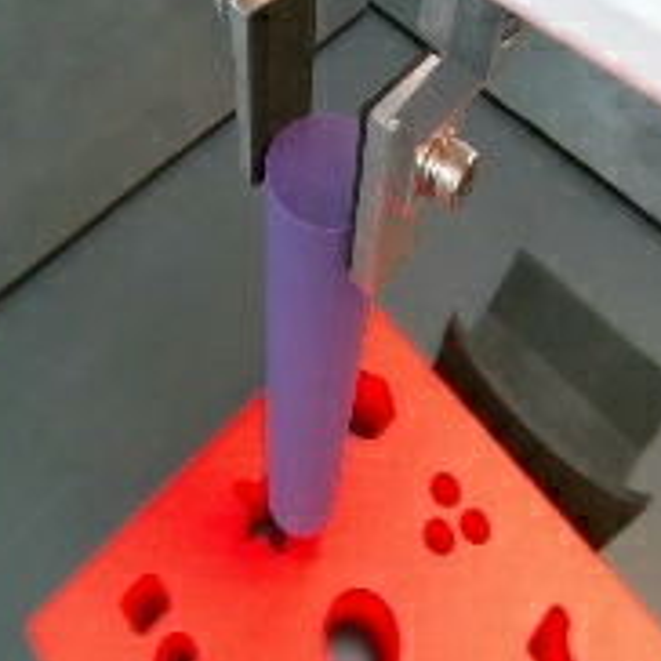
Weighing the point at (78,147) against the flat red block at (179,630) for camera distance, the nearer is the flat red block at (179,630).
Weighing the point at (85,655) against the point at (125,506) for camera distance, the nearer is the point at (85,655).
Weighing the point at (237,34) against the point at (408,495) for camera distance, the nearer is the point at (237,34).
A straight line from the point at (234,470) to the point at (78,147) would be 23.6 centimeters long.
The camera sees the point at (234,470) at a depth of 29.9 centimeters.
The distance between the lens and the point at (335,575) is 28.2 centimeters.
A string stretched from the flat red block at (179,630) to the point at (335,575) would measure 7.7 centimeters.
